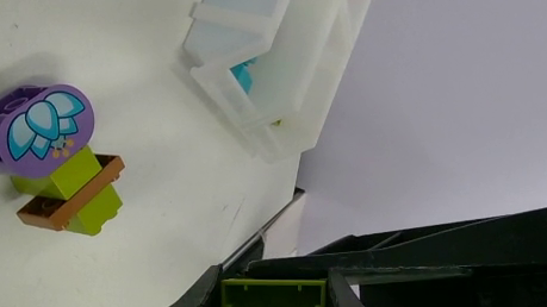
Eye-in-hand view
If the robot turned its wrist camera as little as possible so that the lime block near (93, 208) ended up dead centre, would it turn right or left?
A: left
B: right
A
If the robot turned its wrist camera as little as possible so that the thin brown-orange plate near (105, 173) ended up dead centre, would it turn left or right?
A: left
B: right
A
